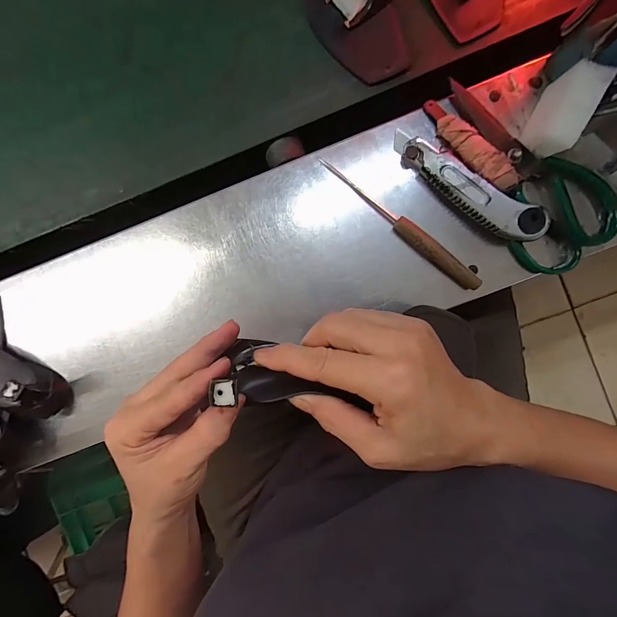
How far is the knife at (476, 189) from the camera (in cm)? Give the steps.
Opposite edges: (393, 149), (544, 235)
True size across the view ≈ 16.5 cm
Size in pixels = √((544 − 393)² + (235 − 149)²) = 174 px
Focal length ≈ 350 px
Distance from the camera = focal length × true size / size in pixels = 350 × 16.5 / 174 = 33.2 cm
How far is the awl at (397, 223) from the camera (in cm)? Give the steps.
Opposite edges: (319, 160), (479, 288)
True size across the view ≈ 20.0 cm
Size in pixels = √((479 − 319)² + (288 − 160)²) = 205 px
Distance from the camera = focal length × true size / size in pixels = 350 × 20.0 / 205 = 34.1 cm
